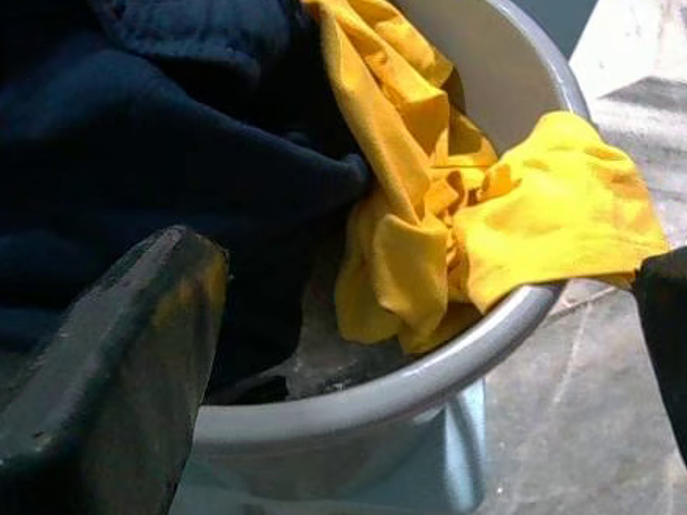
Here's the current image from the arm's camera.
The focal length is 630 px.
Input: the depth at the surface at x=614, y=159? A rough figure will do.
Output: ~0.28 meters
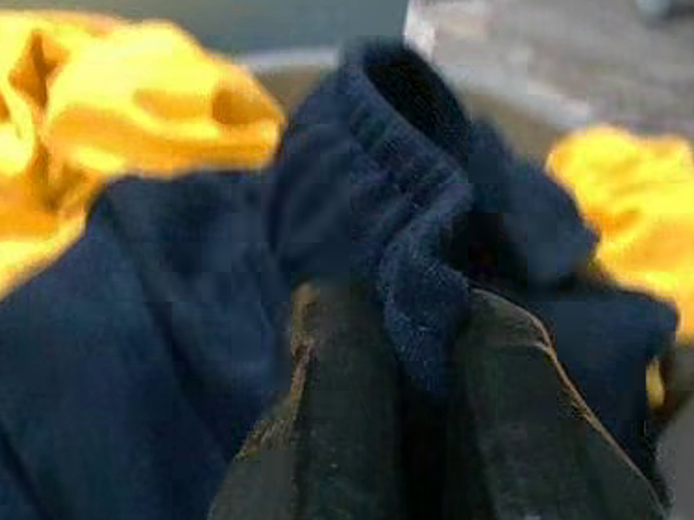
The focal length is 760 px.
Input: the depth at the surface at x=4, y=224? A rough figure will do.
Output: ~0.25 meters
